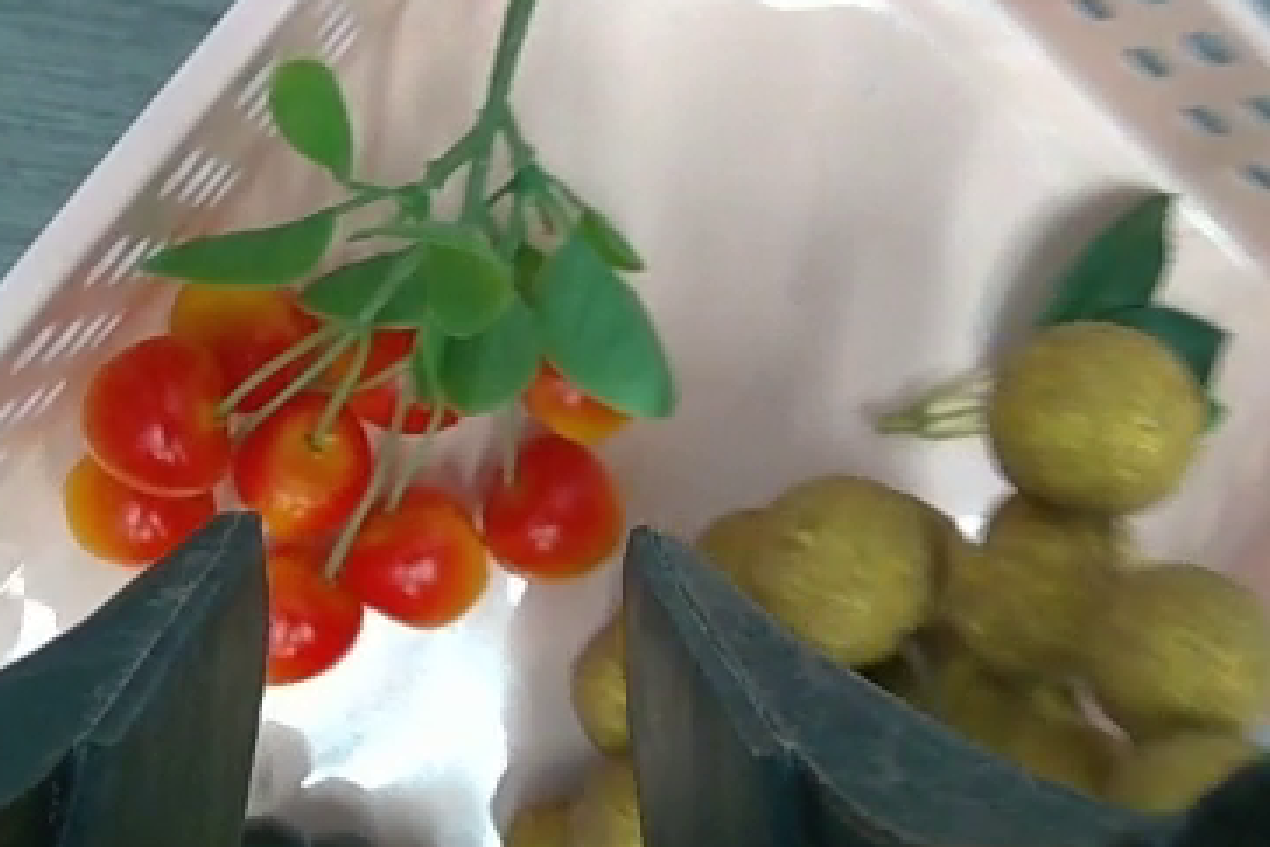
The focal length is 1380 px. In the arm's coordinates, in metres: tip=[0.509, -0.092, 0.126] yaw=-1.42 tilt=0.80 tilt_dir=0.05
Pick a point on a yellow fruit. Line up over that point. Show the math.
Yellow fruit: at (1093, 407)
Spot straight below the gripper: (392, 451)
Gap right in the picture ≈ 0.084 m
Gap up in the picture ≈ 0.015 m
Picture right, in the arm's axes = (cos(yaw), sin(yaw)) = (cos(-1.42), sin(-1.42)) = (0.150, -0.989)
Picture up, in the arm's axes = (-sin(yaw), cos(yaw)) = (0.989, 0.150)
Move = gap right * picture right + gap up * picture up = 0.084 * (0.150, -0.989) + 0.015 * (0.989, 0.150) = (0.027, -0.081) m
Target = tip + move = (0.509, -0.092) + (0.027, -0.081) = (0.536, -0.173) m
Distance to move = sqrt(0.027^2 + (-0.081)^2) = 0.085 m
Lined up already (within 0.02 m)? 0.085 >= 0.02, so no
